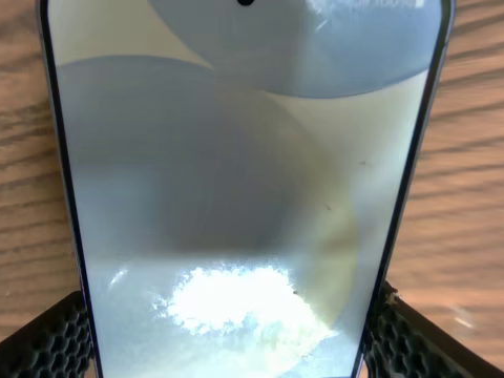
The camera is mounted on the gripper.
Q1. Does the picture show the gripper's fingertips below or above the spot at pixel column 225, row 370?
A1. above

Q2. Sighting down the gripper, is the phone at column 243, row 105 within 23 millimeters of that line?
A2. no

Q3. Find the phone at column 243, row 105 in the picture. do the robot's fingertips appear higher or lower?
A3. lower

